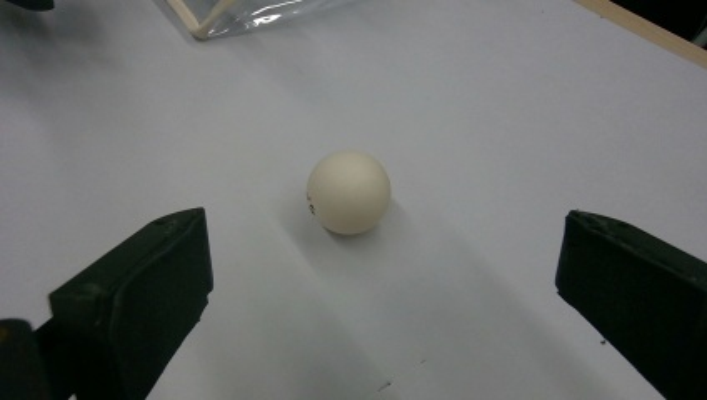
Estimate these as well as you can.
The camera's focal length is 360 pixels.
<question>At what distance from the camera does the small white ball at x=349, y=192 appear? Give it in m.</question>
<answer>0.159 m</answer>
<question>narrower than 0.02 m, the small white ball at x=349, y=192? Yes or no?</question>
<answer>No</answer>
